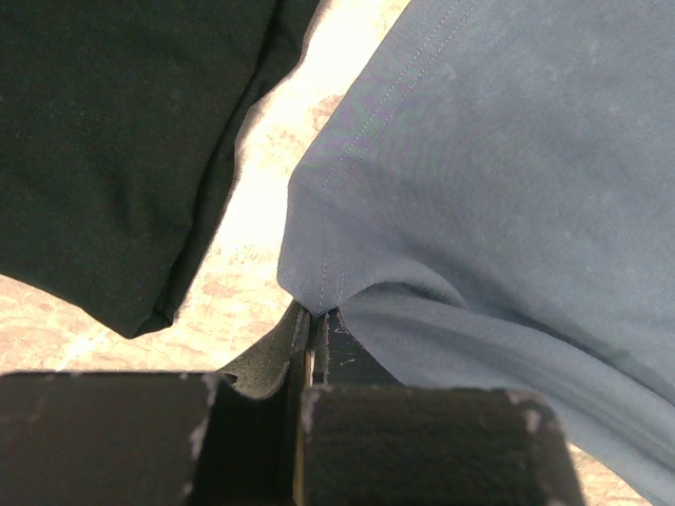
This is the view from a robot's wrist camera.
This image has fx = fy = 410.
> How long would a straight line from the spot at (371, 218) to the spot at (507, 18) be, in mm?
95 millimetres
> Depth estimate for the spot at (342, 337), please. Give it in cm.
10.1 centimetres
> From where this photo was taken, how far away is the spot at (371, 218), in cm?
18.9 centimetres
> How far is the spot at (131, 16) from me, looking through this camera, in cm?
15.2 centimetres
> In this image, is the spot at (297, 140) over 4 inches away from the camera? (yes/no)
Yes
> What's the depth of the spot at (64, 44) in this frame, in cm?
15.6 centimetres
